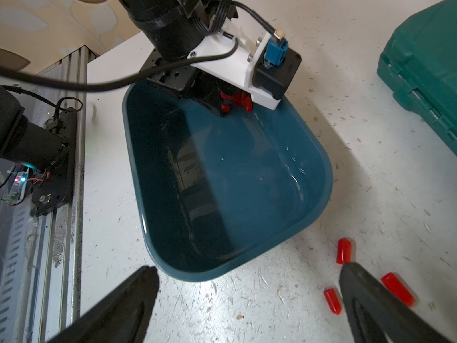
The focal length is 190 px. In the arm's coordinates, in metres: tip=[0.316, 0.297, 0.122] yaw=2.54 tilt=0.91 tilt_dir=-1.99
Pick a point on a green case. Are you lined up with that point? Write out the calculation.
Green case: at (447, 65)
Where the gripper would land if it went straight down: (271, 269)
Gap right in the image ≈ 0.173 m
Gap up in the image ≈ 0.159 m
Image right, in the arm's axes = (cos(yaw), sin(yaw)) = (cos(2.54), sin(2.54)) = (-0.824, 0.566)
Image up, in the arm's axes = (-sin(yaw), cos(yaw)) = (-0.566, -0.824)
Move = gap right · image right + gap up · image up = 0.173 · (-0.824, 0.566) + 0.159 · (-0.566, -0.824) = (-0.233, -0.033) m
Target = tip + move = (0.316, 0.297) + (-0.233, -0.033) = (0.083, 0.264) m
Distance to move = √((-0.233)² + (-0.033)²) = 0.235 m
Lined up (within 0.02 m)? 0.235 ≥ 0.02, so no
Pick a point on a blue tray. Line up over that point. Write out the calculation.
Blue tray: at (233, 177)
Where the gripper would land if it went straight down: (271, 269)
Gap right in the image ≈ -0.042 m
Gap up in the image ≈ 0.097 m
Image right, in the arm's axes = (cos(yaw), sin(yaw)) = (cos(2.54), sin(2.54)) = (-0.824, 0.566)
Image up, in the arm's axes = (-sin(yaw), cos(yaw)) = (-0.566, -0.824)
Move = gap right · image right + gap up · image up = -0.042 · (-0.824, 0.566) + 0.097 · (-0.566, -0.824) = (-0.020, -0.104) m
Target = tip + move = (0.316, 0.297) + (-0.020, -0.104) = (0.296, 0.193) m
Distance to move = √((-0.020)² + (-0.104)²) = 0.106 m
Lined up already (within 0.02 m)? 0.106 ≥ 0.02, so no
